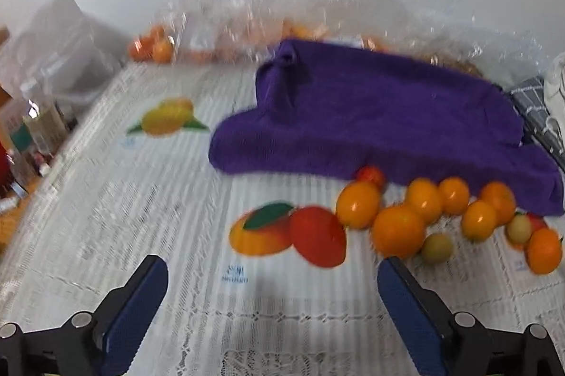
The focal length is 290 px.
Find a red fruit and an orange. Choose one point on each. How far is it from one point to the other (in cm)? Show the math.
Red fruit: at (315, 230), depth ≈ 20.6 cm
Orange: at (358, 205), depth ≈ 19.5 cm
Gap in the image plane ≈ 3.4 cm
Depth gap = 20.6 - 19.5 = 1.1 cm
Total distance = √(gap in the image plane² + depth gap²) = √(3.4² + 1.1²) = 3.6 cm
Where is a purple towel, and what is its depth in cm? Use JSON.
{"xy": [334, 110], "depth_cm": 29.9}
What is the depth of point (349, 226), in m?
0.202
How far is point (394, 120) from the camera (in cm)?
29.5
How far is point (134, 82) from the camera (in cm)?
33.8
